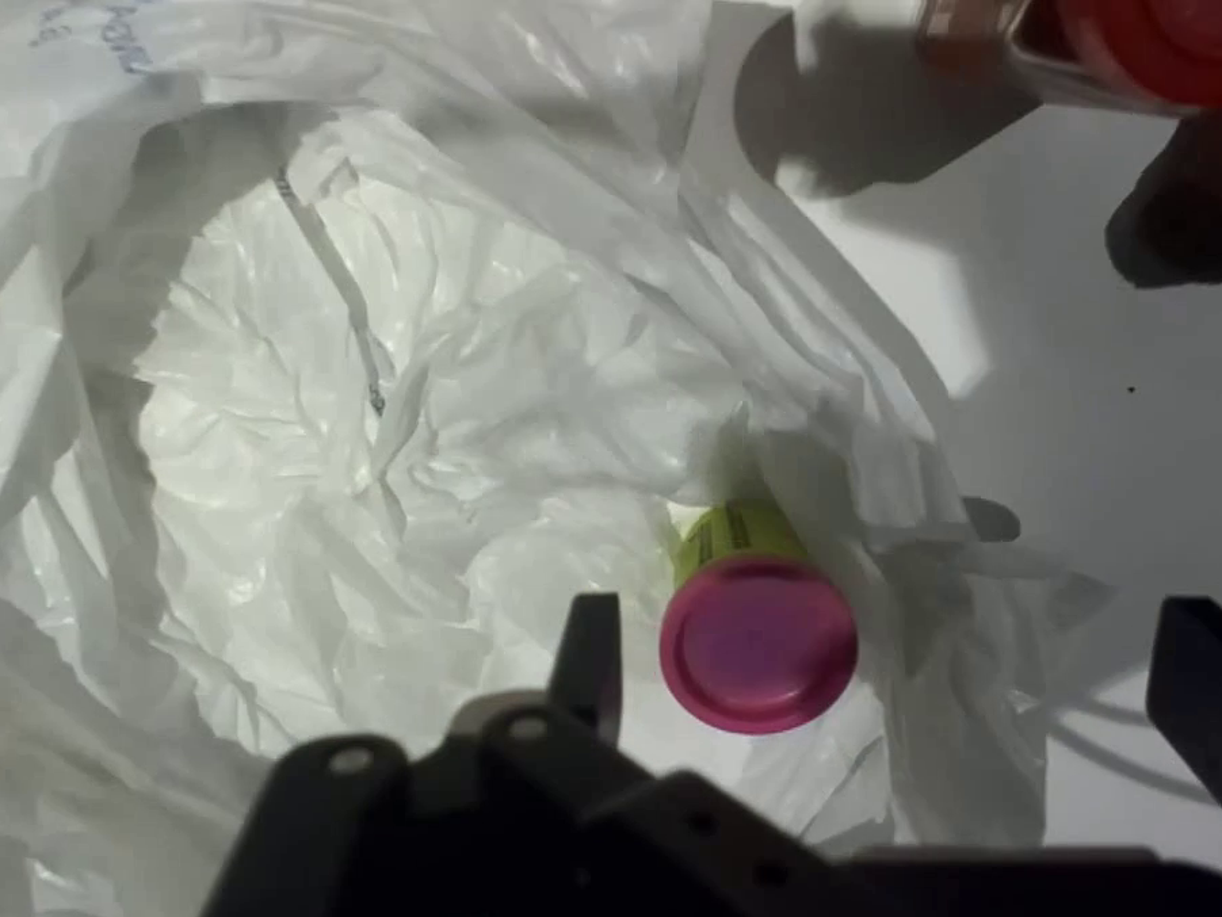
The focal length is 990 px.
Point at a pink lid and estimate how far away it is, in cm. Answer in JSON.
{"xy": [760, 648], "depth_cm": 25.5}
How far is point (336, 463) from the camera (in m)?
0.27
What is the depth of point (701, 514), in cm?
28.8
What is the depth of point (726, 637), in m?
0.25
